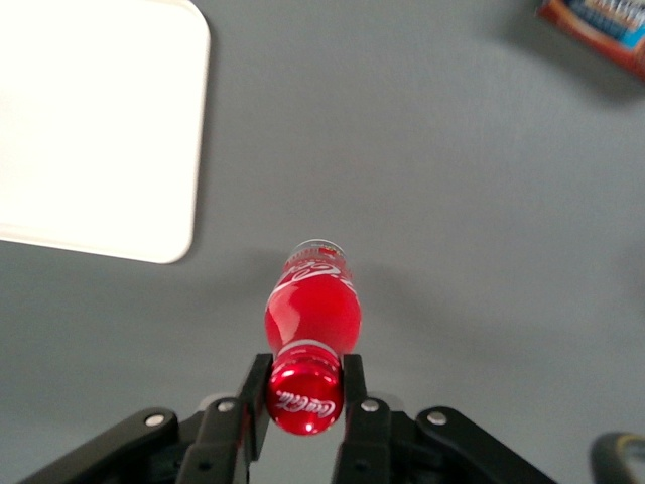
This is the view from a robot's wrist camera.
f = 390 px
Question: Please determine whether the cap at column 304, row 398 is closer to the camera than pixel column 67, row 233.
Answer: yes

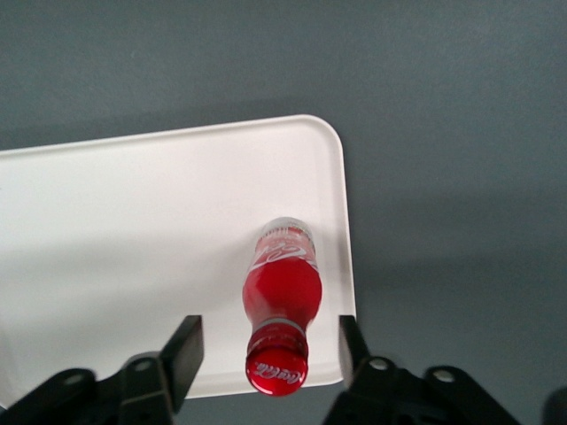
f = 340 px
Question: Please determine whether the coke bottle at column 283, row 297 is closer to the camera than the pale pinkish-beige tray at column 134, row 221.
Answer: yes

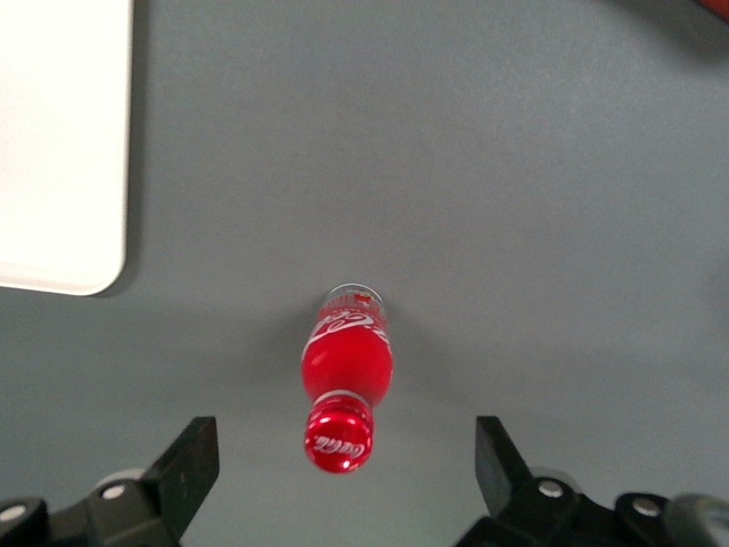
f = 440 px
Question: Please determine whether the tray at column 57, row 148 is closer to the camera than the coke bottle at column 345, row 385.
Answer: no

